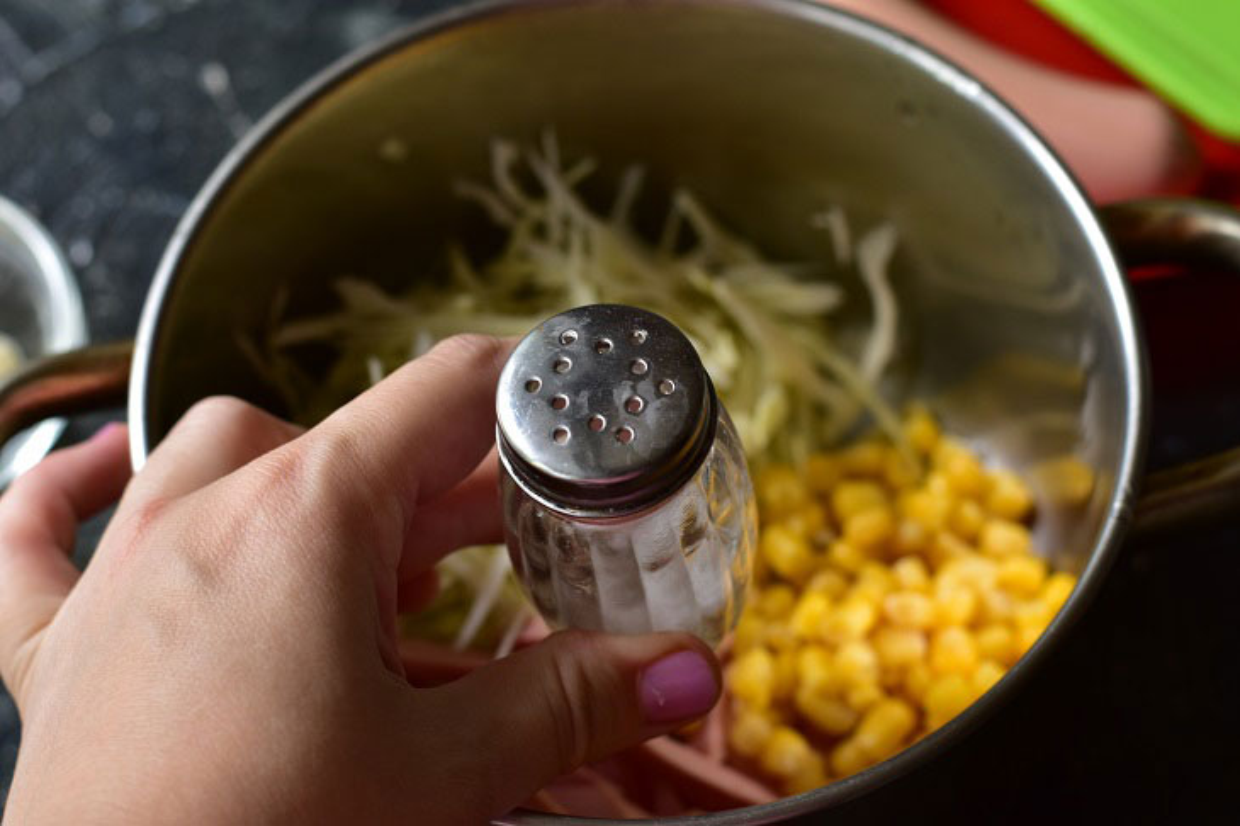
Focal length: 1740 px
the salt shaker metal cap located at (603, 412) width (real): 37 millimetres
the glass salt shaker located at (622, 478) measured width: 42 millimetres
